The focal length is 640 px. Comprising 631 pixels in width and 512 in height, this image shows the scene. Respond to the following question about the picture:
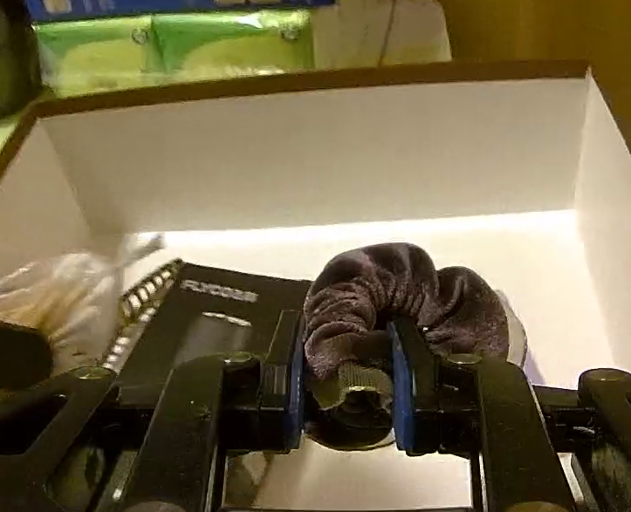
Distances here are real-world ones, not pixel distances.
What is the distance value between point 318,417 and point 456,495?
19.1 centimetres

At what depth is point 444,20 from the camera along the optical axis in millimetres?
604

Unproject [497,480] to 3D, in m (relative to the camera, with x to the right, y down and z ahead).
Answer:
(0.019, 0.025, 0.066)

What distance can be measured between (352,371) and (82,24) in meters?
0.478

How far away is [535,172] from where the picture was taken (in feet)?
1.254

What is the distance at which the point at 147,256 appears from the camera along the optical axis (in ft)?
1.417

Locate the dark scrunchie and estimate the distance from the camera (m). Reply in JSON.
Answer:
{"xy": [408, 299], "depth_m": 0.143}

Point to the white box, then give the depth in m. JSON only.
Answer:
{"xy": [596, 164], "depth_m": 0.338}

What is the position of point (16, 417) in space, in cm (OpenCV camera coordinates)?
(-4.0, 2.3, 8.0)

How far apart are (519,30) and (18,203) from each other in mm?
549

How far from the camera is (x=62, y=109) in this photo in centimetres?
37.5

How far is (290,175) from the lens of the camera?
0.398m

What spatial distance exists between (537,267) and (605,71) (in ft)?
1.424

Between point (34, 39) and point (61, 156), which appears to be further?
point (34, 39)

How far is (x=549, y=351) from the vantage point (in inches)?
13.36

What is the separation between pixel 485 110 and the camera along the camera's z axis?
0.352 metres

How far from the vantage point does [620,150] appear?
0.963ft

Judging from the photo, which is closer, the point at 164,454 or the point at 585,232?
the point at 164,454

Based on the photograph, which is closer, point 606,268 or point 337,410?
point 337,410
